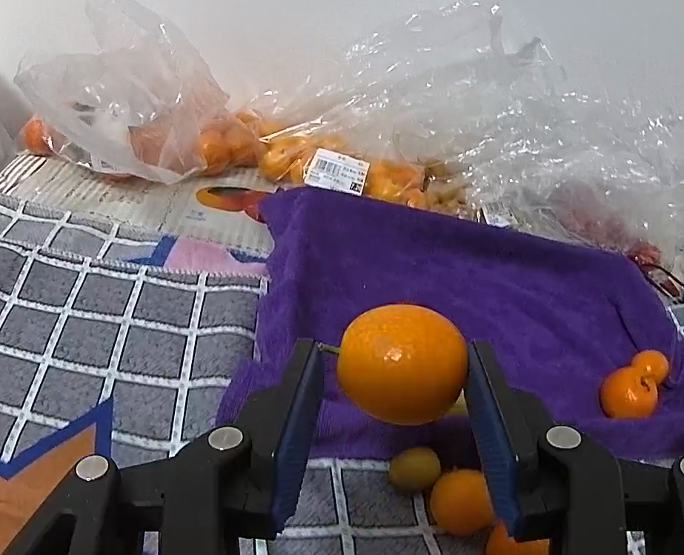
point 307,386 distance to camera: 10 cm
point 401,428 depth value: 21 cm
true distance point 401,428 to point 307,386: 13 cm
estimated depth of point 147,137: 31 cm
